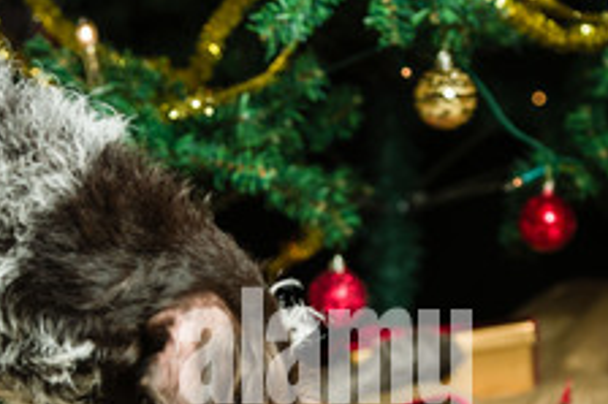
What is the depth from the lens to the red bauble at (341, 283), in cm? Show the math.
Edges: (330, 260), (365, 306)
True size across the view ≈ 13.7 cm
Apparent size = sqrt((365 - 330)^2 + (306 - 260)^2) = 58 px
Focal length ≈ 1310 px
Depth = focal length * true size / apparent size = 1310 * 13.7 / 58 = 309.4 cm
